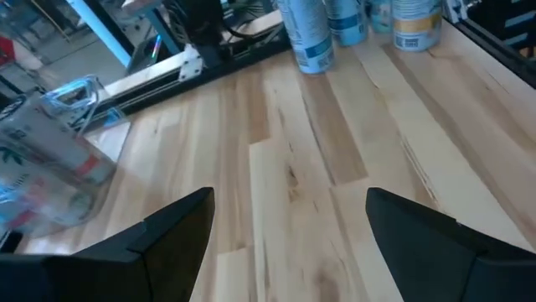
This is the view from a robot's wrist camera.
### how far is the hand from the silvery soda can at x=28, y=126 at the finger tips
41.7 cm

